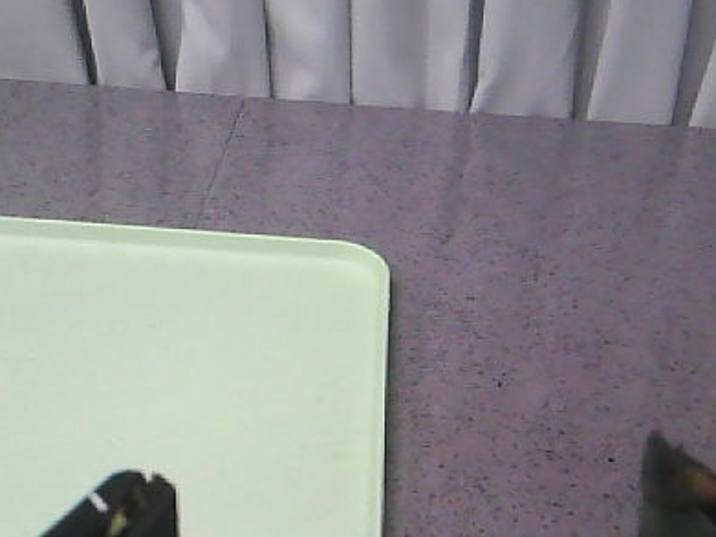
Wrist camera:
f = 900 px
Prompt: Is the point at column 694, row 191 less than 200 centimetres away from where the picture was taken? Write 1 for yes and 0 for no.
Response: 1

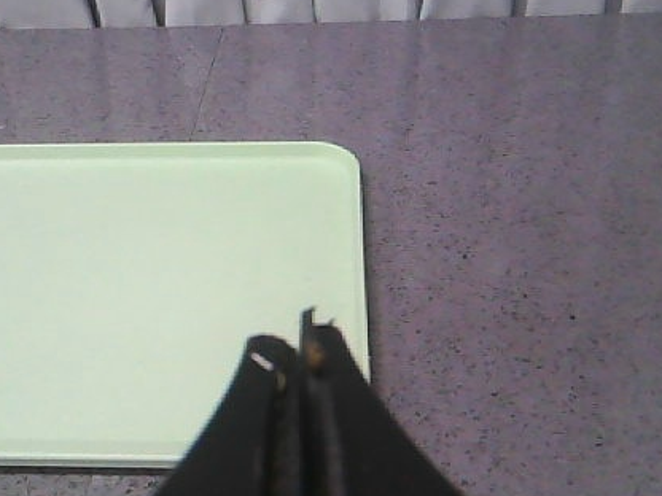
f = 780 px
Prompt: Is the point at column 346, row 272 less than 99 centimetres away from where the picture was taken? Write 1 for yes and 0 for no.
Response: 1

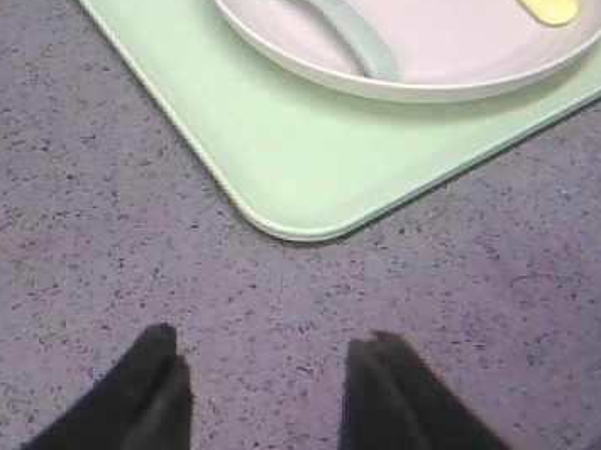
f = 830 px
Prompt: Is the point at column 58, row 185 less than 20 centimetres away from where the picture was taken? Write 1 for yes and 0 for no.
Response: 0

